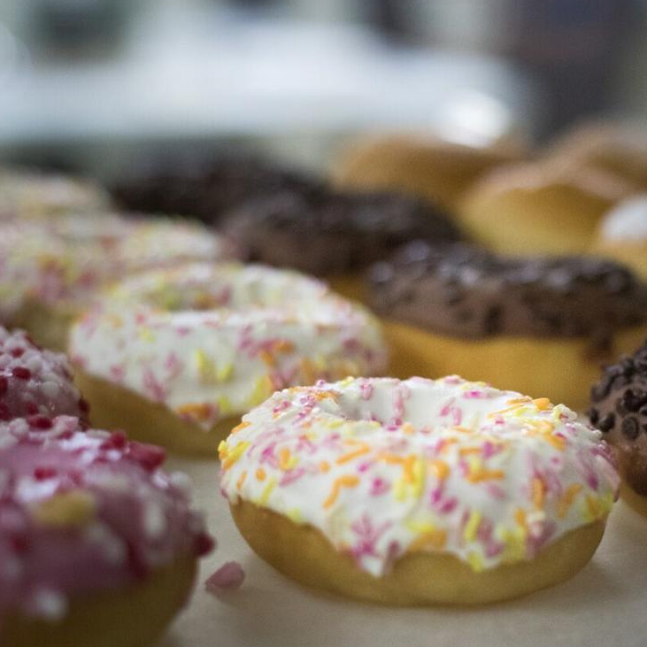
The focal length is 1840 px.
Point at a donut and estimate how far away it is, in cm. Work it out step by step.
Pixel: (419, 489)
Endpoints: (222, 478), (612, 502)
Size in pixels = sqrt((612 - 222)**2 + (502 - 478)**2) = 391 px
Actual size ~ 8.3 cm
Distance from the camera = focal length * actual size / size in pixels = 1840 * 8.3 / 391 = 39.1 cm
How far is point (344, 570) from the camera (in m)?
0.39
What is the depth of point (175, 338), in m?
0.47
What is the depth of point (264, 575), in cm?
40.2
